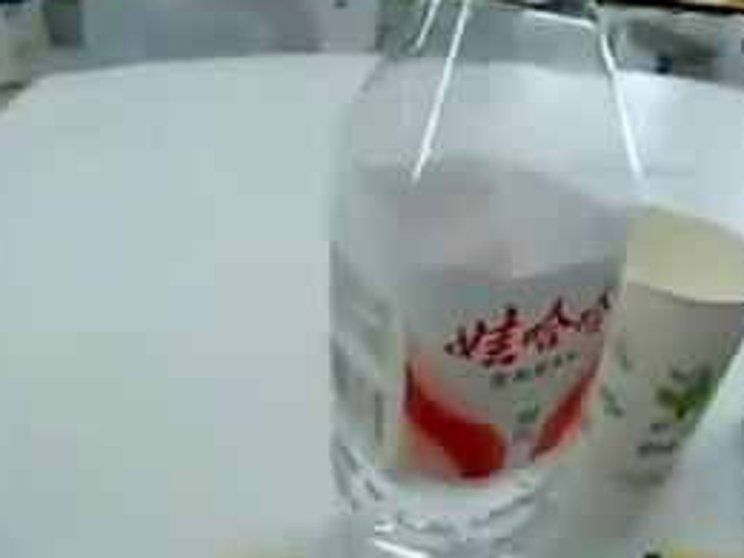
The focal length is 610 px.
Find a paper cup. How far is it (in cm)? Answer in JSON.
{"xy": [648, 373], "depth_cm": 17.7}
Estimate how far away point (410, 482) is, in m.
0.122
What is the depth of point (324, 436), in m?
0.213
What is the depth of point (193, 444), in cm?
19.8
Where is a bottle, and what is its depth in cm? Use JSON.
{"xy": [485, 164], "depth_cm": 9.0}
